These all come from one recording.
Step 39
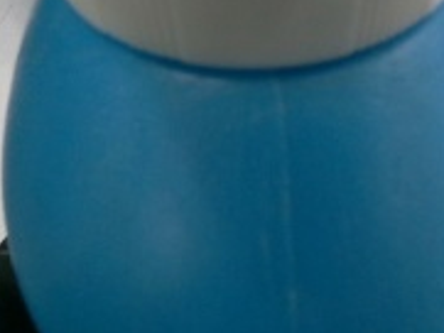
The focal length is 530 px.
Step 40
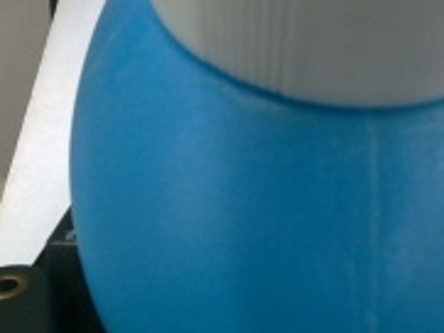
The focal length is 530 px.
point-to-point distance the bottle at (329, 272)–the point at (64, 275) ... 46 mm
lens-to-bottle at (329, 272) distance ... 55 mm
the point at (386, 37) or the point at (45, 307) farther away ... the point at (45, 307)
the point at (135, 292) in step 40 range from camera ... 62 mm
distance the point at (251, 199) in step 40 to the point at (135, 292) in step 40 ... 18 mm
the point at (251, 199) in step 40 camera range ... 54 mm
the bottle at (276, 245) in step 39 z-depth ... 60 mm
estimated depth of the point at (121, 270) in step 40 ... 62 mm
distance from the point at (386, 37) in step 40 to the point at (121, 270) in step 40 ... 38 mm
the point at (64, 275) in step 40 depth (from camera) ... 83 mm
